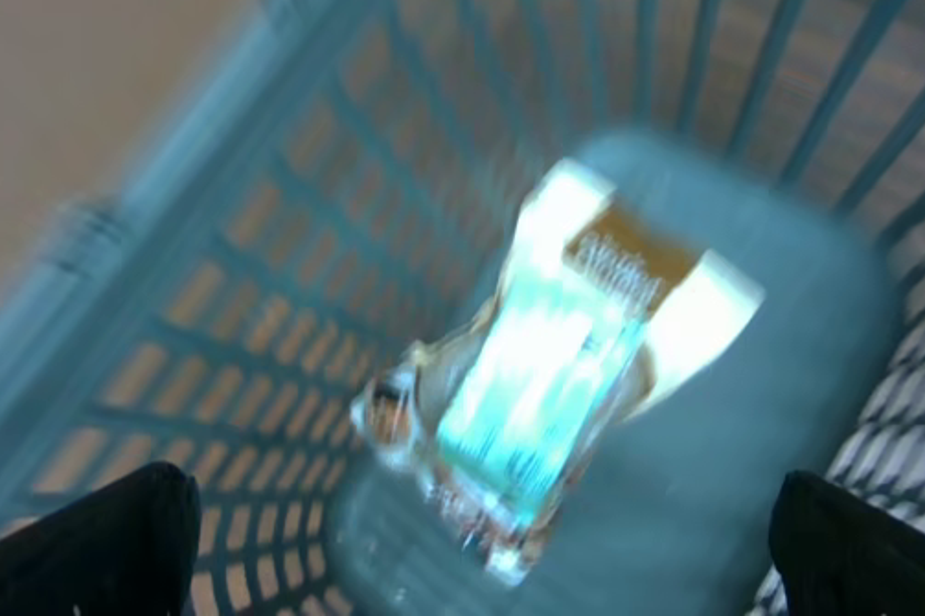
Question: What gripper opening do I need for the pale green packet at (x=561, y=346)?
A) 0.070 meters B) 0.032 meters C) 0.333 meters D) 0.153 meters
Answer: A

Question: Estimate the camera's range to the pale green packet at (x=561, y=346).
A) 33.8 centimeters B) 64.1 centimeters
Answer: A

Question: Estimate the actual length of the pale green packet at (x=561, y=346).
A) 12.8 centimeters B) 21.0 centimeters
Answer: A

